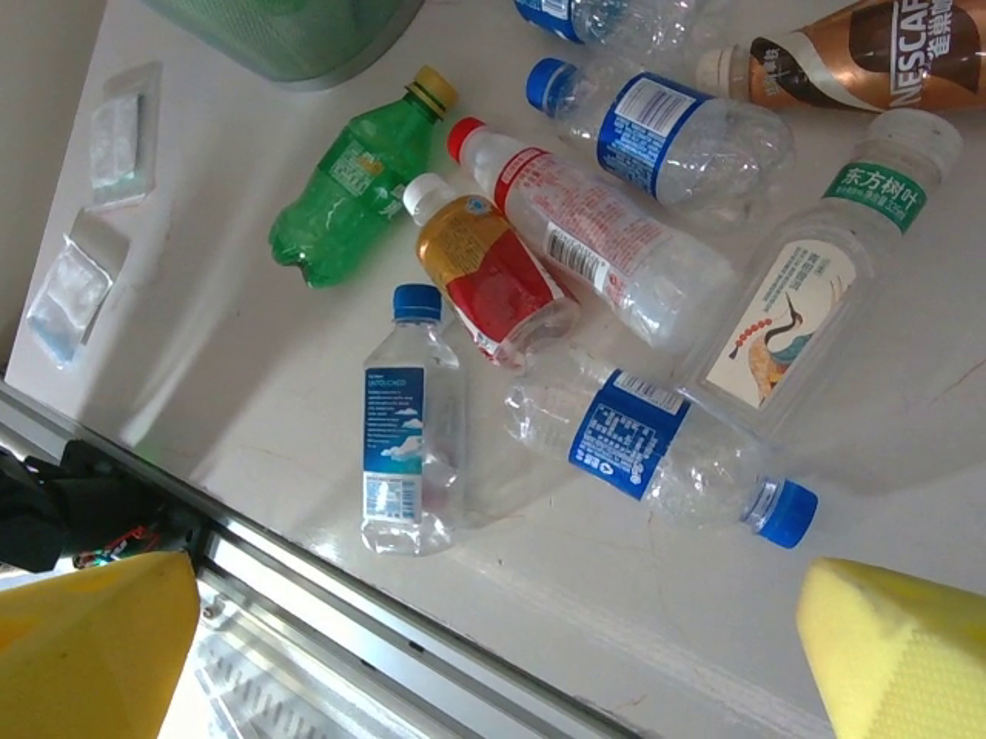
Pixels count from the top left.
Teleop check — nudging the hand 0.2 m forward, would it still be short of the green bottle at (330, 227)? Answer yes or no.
yes
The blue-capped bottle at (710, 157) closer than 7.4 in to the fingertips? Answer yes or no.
no
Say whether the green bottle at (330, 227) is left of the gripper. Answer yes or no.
yes
